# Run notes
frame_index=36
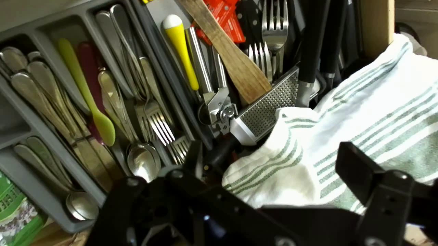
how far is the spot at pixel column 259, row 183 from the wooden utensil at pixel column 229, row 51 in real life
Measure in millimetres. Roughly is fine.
It's about 208 mm.
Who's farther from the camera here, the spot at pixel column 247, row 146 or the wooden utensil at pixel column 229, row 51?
The spot at pixel column 247, row 146 is further.
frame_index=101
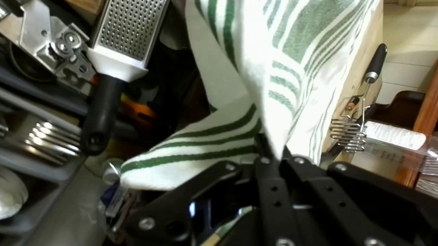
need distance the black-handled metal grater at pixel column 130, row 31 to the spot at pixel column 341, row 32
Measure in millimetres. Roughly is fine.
Straight line: 263 mm.
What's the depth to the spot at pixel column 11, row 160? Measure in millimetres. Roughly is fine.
Depth: 245 mm.
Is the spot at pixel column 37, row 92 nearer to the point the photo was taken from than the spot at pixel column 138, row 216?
Nope.
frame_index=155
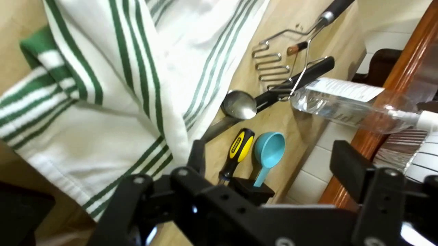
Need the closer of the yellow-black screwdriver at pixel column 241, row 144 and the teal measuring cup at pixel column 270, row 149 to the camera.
The yellow-black screwdriver is nearer.
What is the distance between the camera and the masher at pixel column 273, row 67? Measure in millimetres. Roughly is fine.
The masher at pixel column 273, row 67 sits about 438 mm away.
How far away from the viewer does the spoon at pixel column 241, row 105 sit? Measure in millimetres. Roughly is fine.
Roughly 394 mm from the viewpoint.
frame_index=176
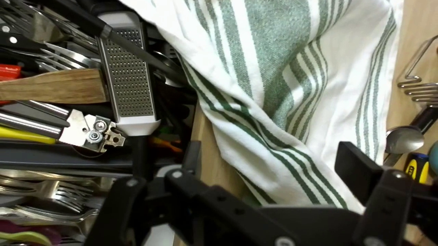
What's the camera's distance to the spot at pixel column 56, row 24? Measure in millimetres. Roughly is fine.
Roughly 316 mm from the viewpoint.
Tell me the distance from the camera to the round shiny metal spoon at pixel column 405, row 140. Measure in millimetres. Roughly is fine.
The round shiny metal spoon at pixel column 405, row 140 sits about 366 mm away.
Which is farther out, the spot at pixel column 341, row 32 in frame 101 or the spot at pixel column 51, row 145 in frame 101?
That would be the spot at pixel column 341, row 32 in frame 101.
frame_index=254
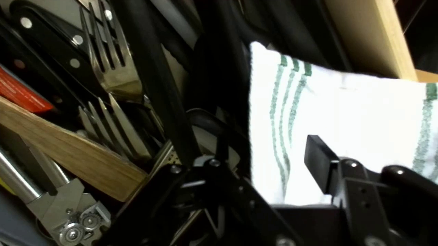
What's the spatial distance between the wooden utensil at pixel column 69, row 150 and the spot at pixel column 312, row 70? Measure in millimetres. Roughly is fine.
Close to 199 mm.
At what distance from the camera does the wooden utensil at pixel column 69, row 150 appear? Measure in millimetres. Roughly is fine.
About 204 mm.
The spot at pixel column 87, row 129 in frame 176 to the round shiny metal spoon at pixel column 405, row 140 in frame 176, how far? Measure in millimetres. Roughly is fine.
It's about 454 mm.
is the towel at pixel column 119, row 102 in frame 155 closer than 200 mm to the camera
Nope.
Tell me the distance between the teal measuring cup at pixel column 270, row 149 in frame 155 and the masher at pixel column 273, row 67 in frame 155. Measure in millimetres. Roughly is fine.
Roughly 153 mm.
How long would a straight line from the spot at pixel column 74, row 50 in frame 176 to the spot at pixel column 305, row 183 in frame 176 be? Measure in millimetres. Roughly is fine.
About 325 mm apart.
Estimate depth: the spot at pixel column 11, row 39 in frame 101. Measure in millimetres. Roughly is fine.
Around 214 mm.
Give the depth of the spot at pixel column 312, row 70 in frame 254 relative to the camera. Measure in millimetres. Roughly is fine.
Somewhere near 180 mm.
